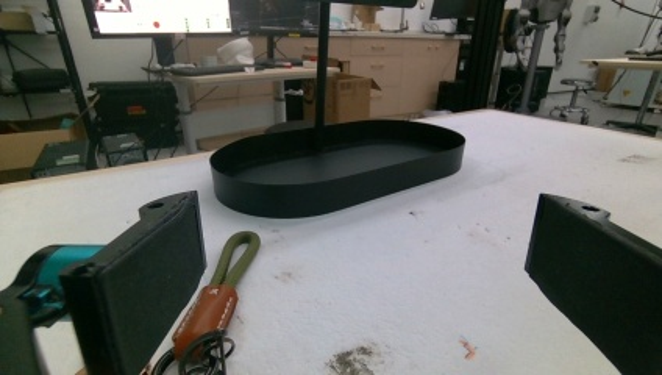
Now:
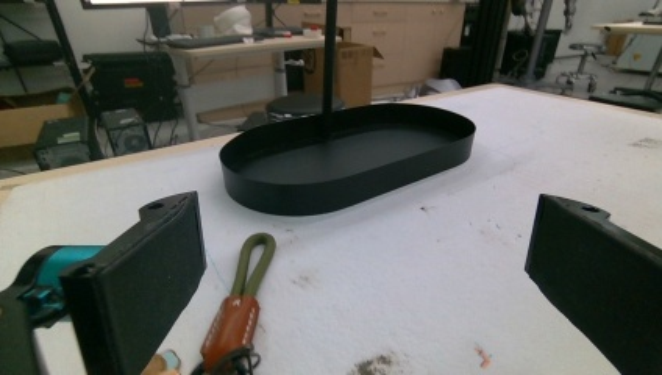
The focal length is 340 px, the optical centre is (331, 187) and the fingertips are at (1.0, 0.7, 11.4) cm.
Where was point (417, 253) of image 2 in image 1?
[404, 253]
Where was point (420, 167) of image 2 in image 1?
[410, 176]
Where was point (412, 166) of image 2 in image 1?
[403, 173]
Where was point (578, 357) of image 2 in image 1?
[567, 349]
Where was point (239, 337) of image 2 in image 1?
[213, 324]
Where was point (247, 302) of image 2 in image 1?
[225, 291]
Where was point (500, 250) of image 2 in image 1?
[488, 251]
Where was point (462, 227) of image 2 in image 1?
[451, 230]
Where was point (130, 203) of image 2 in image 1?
[118, 206]
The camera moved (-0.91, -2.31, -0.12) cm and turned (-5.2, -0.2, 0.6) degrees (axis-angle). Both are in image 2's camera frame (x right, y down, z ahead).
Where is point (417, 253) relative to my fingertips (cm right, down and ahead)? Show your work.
Match in image 1: (404, 253)
Lens distortion: small
Without the rotation = (404, 253) rotated by (5.2, 0.2, -0.6) degrees = (405, 221)
Shift in y = 221 - 253 = -32 px
Pixels from centre = 221 - 187 = 34 px
Depth = (focal length * move down - pixels from centre * move ahead) / shift = (340 * (-2.31) - 34 * (-0.12)) / (-32) = (-785.4 - (-4.08)) / (-32) = -781.32 / (-32) = 24.4 cm
Right of the camera = (x - centre x) * depth / focal length = (417 - 331) * 24.4 / 340 = 6.2 cm
Down from the camera = (y - centre y) * depth / focal length = (253 - 187) * 24.4 / 340 = 4.7 cm
From the fingertips = (right, down, depth) - fingertips = (6.2, 4.7, 24.4) - (1.0, 0.7, 11.4) = (5.2, 4.0, 13.0) cm
Would closing now pinch that exact spot? no
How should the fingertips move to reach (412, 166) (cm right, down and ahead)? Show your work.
Match in image 1: (403, 173)
Lens distortion: small
Without the rotation = (403, 173) rotated by (5.2, 0.2, -0.6) degrees = (405, 141)
Shift in y = 141 - 166 = -25 px
Pixels from centre = 141 - 187 = -46 px
Depth = (focal length * move down - pixels from centre * move ahead) / shift = (340 * (-2.31) - (-46) * (-0.12)) / (-25) = (-785.4 - 5.52) / (-25) = -790.92 / (-25) = 31.6 cm
Right of the camera = (x - centre x) * depth / focal length = (412 - 331) * 31.6 / 340 = 7.5 cm
Down from the camera = (y - centre y) * depth / focal length = (166 - 187) * 31.6 / 340 = -2.0 cm
From the fingertips = (right, down, depth) - fingertips = (7.5, -2.0, 31.6) - (1.0, 0.7, 11.4) = (6.5, -2.7, 20.2) cm
Would closing now pinch that exact spot? no
